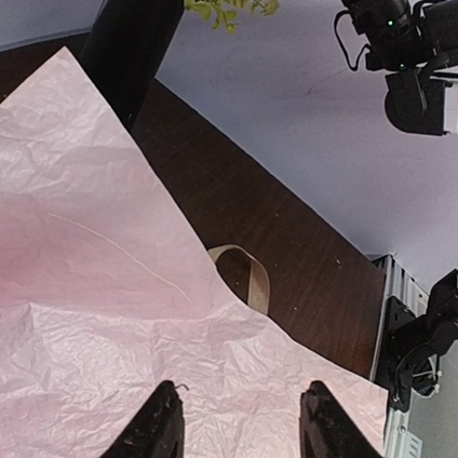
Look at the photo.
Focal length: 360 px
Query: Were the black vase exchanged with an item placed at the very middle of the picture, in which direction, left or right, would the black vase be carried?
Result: Right.
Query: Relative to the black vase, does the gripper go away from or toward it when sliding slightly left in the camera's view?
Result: Toward.
